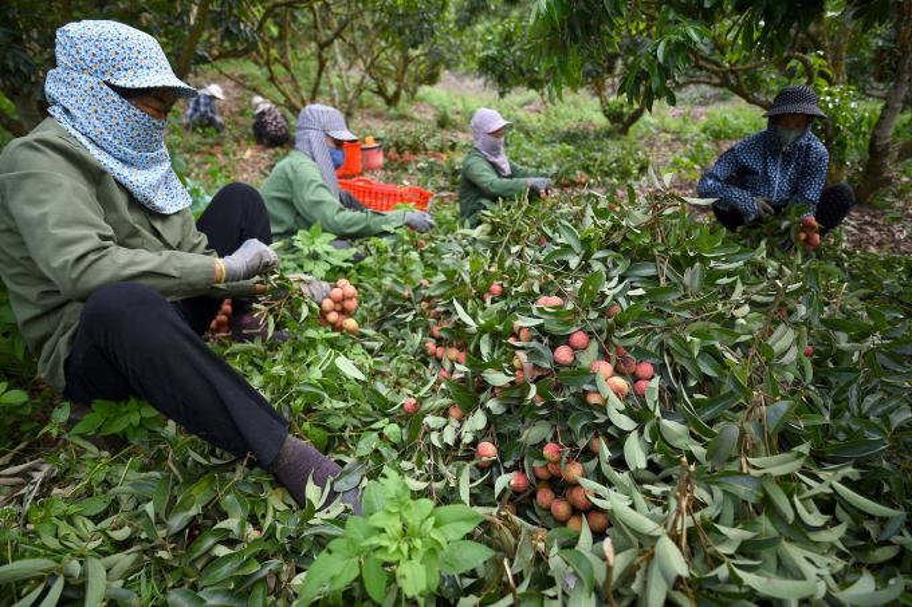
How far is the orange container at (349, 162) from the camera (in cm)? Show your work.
Endpoints: (349, 141), (349, 177)
Actual span ≈ 24.3 cm
Span in pixels = 177 - 141 = 36 px
Focal length ≈ 490 px
Distance from the camera = focal length × actual span / span in pixels = 490 × 24.3 / 36 = 330.8 cm
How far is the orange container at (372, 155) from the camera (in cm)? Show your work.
Endpoints: (369, 135), (373, 170)
Actual span ≈ 26.6 cm
Span in pixels = √((373 - 369)² + (170 - 135)²) = 35 px
Distance from the camera = focal length × actual span / span in pixels = 490 × 26.6 / 35 = 372.4 cm
